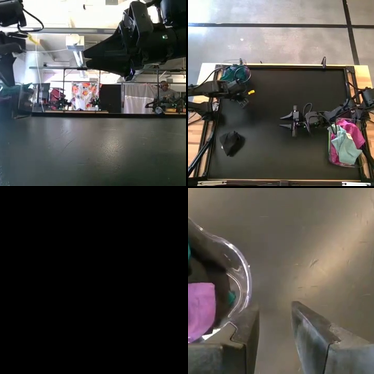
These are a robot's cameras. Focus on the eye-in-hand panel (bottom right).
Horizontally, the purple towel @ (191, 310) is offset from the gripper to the left.
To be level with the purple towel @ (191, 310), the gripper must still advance 2 centimeters.
